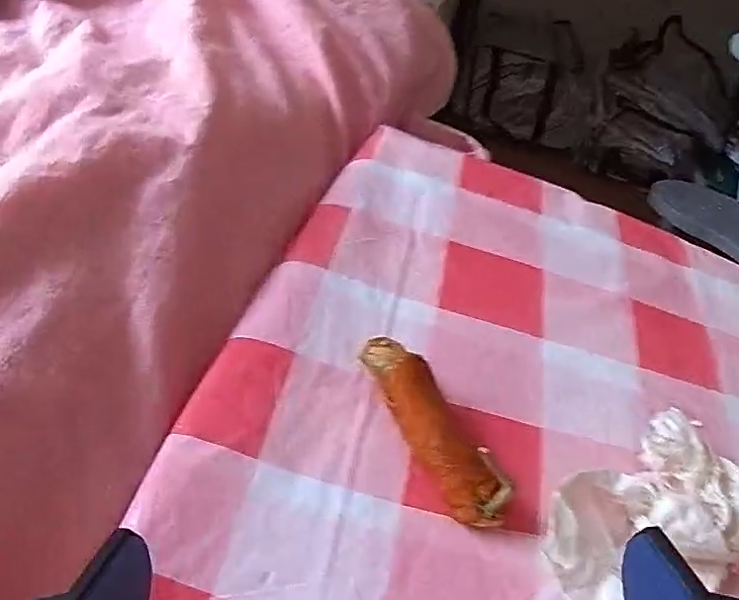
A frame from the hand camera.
**what is distance of the spot at column 103, row 332 to the camera
Measure in inches.**
Looks like 8.9 in.

**I'd like to know how much farther the spot at column 691, row 313 is than the spot at column 42, row 374 from where the camera is. Measure in inches.**
5.8 in, approximately.

**Could you check which is nearer to the camera, the spot at column 694, row 291 or the spot at column 346, row 599?**
The spot at column 346, row 599, it seems.

**Report the depth value at the spot at column 20, row 189. Measure in inches.**
The spot at column 20, row 189 sits about 9.0 in away.

**Give me the range from the camera to the spot at column 35, row 376. Measure in inches.**
The spot at column 35, row 376 sits about 7.7 in away.

